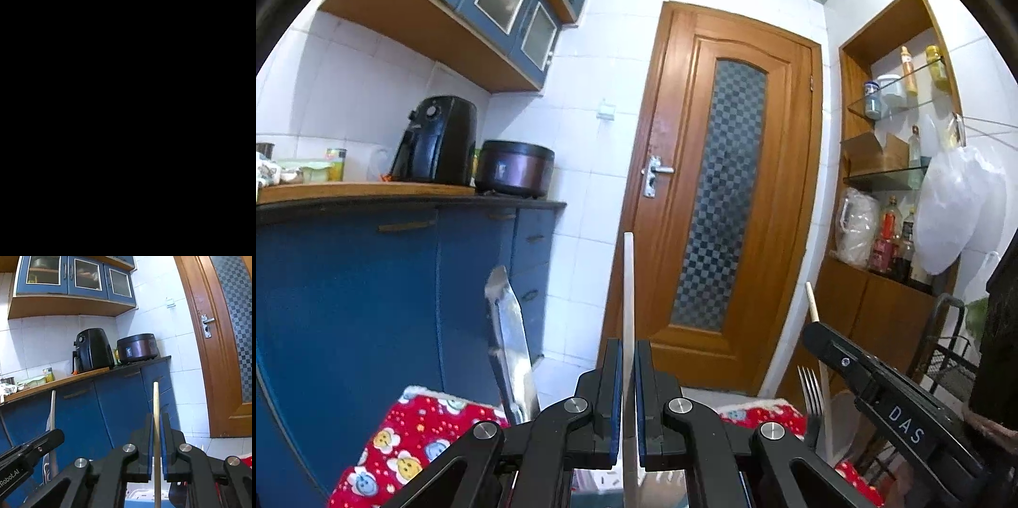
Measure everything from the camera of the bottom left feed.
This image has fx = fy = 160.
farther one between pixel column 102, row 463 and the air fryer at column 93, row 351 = air fryer at column 93, row 351
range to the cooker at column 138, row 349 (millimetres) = 1135
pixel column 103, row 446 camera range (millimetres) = 755
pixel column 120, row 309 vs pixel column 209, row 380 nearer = pixel column 209, row 380
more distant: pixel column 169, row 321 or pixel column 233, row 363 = pixel column 169, row 321
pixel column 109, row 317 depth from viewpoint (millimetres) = 1522
